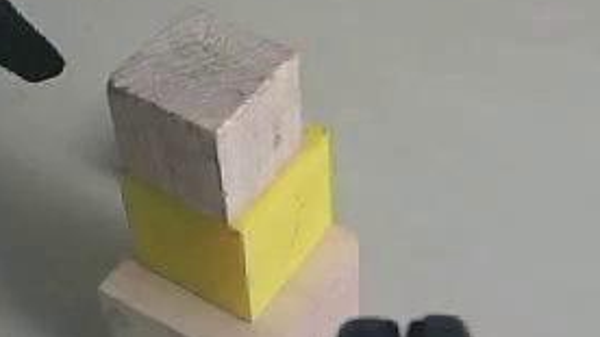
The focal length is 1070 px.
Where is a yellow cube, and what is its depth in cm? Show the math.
Position in the image: (242, 261)
Edges: (140, 260), (331, 209)
Size in pixels = sqrt((331 - 140)^2 + (260 - 209)^2) = 198 px
Physical size: about 8.2 cm
Distance = focal length * physical size / size in pixels = 1070 * 8.2 / 198 = 44.3 cm
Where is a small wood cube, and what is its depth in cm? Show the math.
Position in the image: (207, 98)
Edges: (121, 68), (292, 153)
Size in pixels = sqrt((292 - 121)^2 + (153 - 68)^2) = 191 px
Physical size: about 7.2 cm
Distance = focal length * physical size / size in pixels = 1070 * 7.2 / 191 = 40.3 cm
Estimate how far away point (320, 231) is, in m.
0.462
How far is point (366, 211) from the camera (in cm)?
58.8
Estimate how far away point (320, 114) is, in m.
0.644
